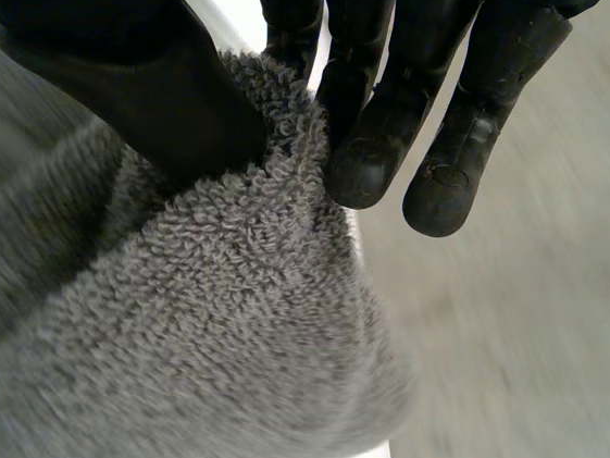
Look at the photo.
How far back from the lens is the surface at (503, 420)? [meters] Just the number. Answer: 0.543
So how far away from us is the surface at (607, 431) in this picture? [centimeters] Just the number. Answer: 49.6
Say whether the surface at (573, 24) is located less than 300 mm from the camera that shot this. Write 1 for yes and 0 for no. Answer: 0
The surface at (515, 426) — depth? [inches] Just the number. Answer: 21.1
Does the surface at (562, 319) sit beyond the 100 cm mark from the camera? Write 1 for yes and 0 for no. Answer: 0
